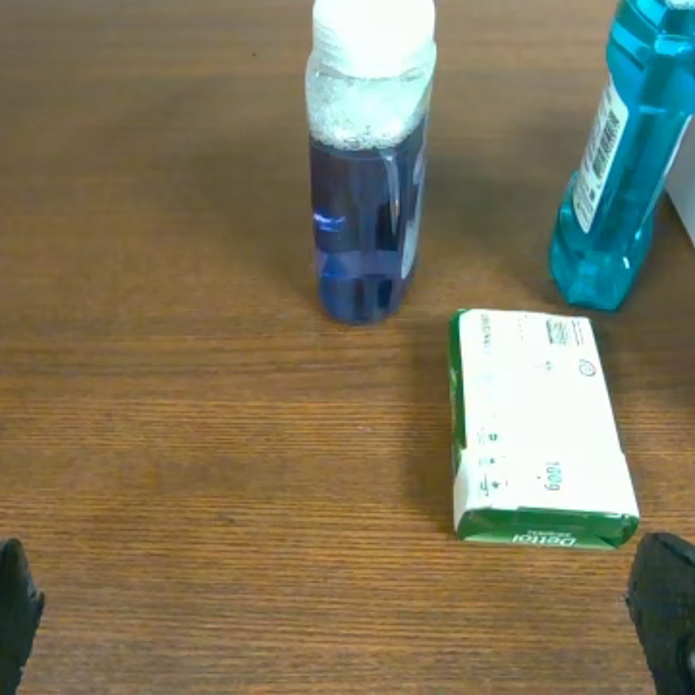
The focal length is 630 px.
In the wrist camera image, pointing straight at the blue bottle at <674, 35> requires the gripper to move up.
The TCP must translate sideways to align with the blue bottle at <674, 35>, by 4.3 inches to the right.
Measured along the approach axis, the fingertips are short of the blue bottle at <674, 35> by 6.1 inches.
